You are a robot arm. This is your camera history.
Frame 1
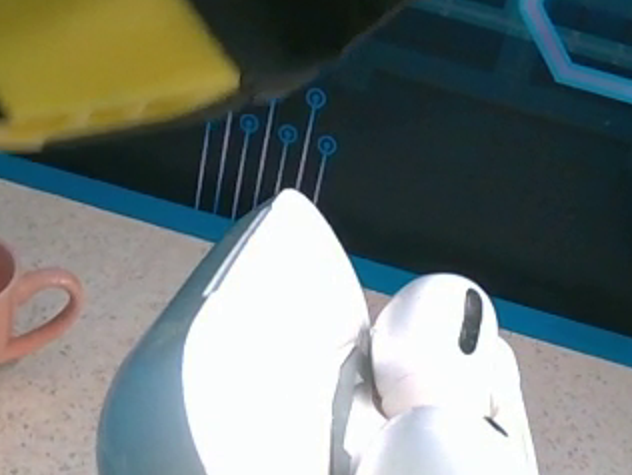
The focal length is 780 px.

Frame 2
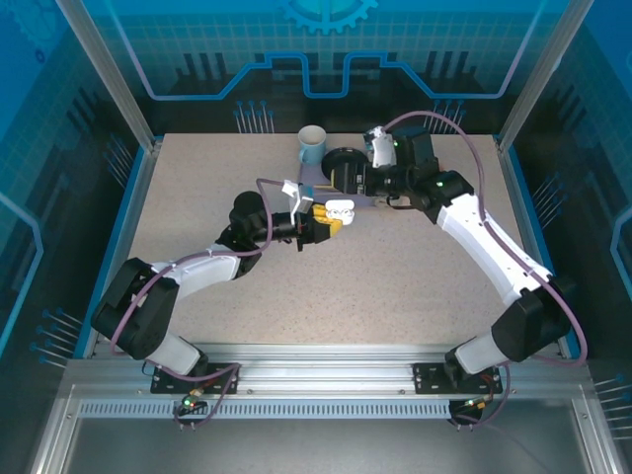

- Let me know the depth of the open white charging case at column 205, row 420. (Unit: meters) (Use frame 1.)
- 0.055 m
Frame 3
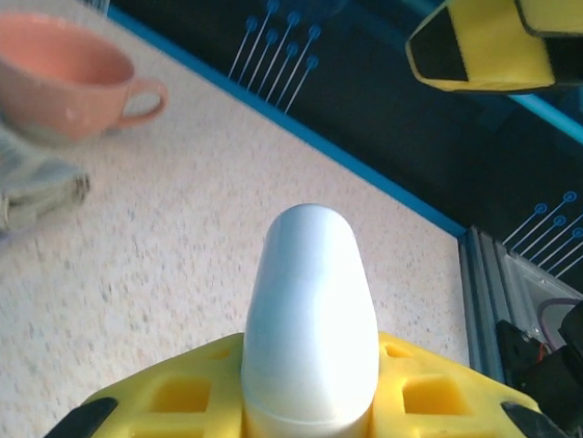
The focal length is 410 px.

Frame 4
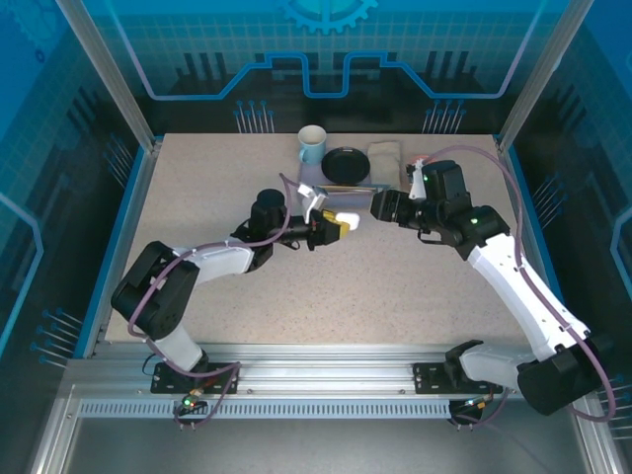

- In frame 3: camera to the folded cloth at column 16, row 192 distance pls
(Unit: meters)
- 0.257 m
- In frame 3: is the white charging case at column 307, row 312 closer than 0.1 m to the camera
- Yes
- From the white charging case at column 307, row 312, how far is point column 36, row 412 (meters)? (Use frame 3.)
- 0.233 m
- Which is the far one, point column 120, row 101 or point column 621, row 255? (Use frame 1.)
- Point column 621, row 255
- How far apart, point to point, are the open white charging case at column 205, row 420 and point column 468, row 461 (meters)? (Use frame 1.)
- 0.021 m
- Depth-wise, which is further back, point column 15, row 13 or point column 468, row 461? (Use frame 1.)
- Point column 15, row 13
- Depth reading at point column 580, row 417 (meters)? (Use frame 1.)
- 0.549 m
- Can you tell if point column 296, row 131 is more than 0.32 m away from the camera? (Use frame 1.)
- Yes
